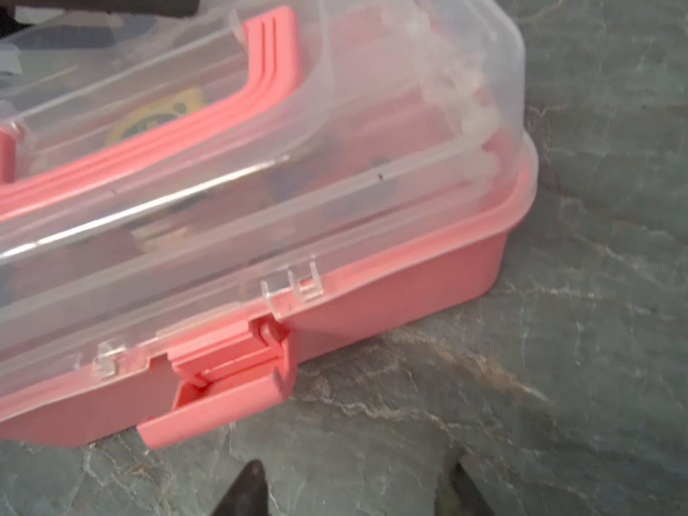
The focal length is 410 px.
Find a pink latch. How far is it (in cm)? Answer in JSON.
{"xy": [237, 364], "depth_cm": 15.4}
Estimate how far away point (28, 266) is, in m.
0.13
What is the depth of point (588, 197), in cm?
22.9
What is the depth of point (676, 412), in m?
0.17
